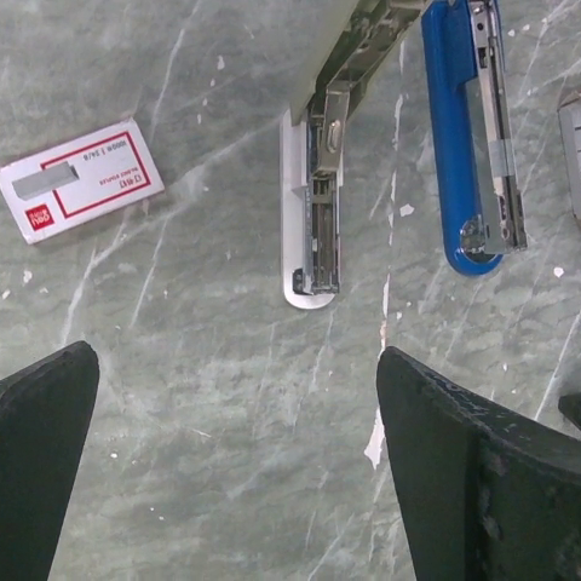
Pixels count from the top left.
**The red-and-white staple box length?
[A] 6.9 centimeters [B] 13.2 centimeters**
A

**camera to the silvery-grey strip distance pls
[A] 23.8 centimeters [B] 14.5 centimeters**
A

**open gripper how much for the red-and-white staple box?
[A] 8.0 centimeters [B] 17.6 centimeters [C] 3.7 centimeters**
C

